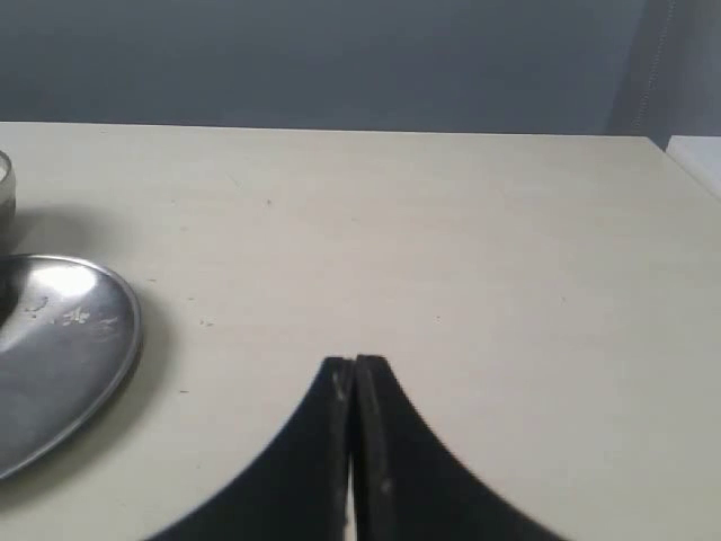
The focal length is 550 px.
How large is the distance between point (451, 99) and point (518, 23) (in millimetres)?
143

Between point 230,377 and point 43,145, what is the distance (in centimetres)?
42.6

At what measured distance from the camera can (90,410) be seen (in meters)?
0.30

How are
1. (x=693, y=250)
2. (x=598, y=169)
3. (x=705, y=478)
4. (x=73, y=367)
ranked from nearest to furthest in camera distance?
(x=705, y=478) → (x=73, y=367) → (x=693, y=250) → (x=598, y=169)

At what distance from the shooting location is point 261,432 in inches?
12.31

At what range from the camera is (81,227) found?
482 mm

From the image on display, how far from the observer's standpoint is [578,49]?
854 millimetres

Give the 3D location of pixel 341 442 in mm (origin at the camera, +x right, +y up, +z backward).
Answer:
(-3, -29, -83)

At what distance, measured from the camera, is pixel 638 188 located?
0.56m

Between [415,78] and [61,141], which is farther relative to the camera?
[415,78]

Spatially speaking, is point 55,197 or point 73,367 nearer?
point 73,367

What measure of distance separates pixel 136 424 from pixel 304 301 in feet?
0.45

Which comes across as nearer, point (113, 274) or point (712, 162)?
point (113, 274)

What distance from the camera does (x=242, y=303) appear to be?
0.40 meters

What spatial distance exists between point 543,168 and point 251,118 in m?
0.46

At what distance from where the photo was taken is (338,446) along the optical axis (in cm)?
8.1

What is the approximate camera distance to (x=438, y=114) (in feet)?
2.91

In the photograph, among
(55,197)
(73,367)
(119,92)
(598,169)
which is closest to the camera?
(73,367)

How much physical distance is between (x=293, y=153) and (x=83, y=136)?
24.3cm

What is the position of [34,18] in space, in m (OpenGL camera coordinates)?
(-0.440, 0.311, -0.760)

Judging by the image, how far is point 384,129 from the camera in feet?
2.92

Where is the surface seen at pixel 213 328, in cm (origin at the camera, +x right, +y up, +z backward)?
(-9.9, -5.5, -38.1)

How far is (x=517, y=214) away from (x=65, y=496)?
407mm
